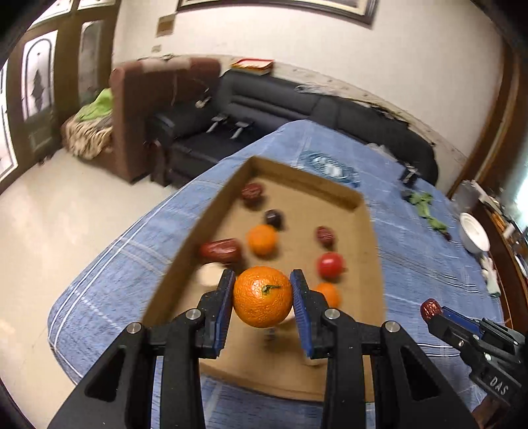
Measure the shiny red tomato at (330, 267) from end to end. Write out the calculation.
Actual size ≈ 3.0 cm
Edge pixels: (330, 251), (330, 279)
Size in the image = 279 − 251 = 28 px
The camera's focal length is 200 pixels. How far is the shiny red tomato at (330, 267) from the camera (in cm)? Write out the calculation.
Depth = focal length × actual size ÷ size in the image = 200 × 3.0 ÷ 28 = 21.4 cm
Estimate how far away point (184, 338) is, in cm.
6.2
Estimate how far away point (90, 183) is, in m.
1.25
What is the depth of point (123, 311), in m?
0.14
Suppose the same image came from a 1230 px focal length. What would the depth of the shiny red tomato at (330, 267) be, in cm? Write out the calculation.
Depth = focal length × actual size ÷ size in the image = 1230 × 3.0 ÷ 28 = 131.8 cm
